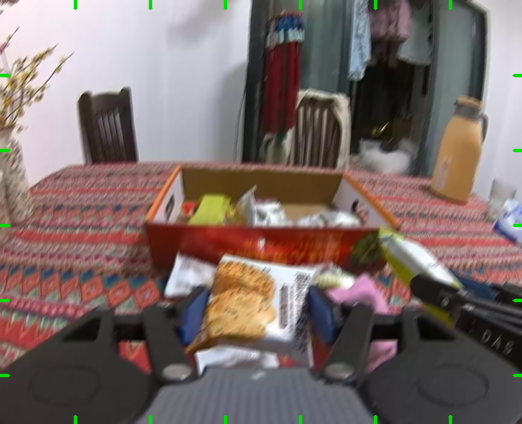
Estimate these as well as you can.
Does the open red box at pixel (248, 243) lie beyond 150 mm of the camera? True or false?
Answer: true
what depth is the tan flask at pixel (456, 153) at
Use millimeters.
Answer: 641 mm
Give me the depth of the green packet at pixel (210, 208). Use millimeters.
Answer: 388 mm
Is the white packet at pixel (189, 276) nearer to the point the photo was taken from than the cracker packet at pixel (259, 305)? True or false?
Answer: false
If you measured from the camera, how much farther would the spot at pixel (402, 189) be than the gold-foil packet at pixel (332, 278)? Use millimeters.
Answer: 424 mm
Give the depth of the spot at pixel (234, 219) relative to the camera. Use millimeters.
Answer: 394 mm
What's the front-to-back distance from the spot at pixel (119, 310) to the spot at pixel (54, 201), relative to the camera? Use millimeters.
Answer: 235 mm
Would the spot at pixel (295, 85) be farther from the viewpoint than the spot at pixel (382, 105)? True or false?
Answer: false
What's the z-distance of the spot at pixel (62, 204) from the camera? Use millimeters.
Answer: 487 mm
